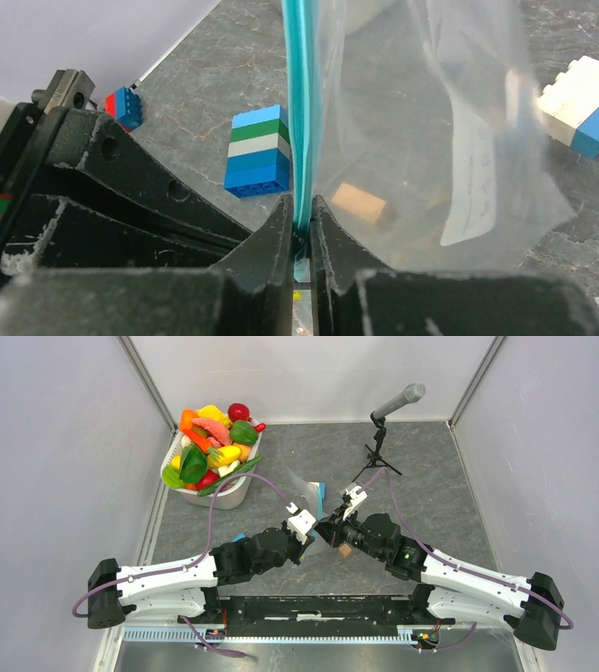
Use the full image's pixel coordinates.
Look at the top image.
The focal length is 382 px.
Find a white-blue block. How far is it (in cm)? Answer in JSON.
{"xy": [596, 106], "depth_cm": 30.2}
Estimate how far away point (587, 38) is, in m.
0.363
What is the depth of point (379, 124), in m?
0.413
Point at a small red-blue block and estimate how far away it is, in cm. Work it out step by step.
Pixel: (122, 107)
Endpoints: (113, 93), (141, 123)
Size in the image = √((141 − 113)² + (123 − 93)²) = 41 px
True size ≈ 6.5 cm
Distance = focal length × true size ÷ size in the image = 382 × 6.5 ÷ 41 = 60.6 cm
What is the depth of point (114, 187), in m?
0.119
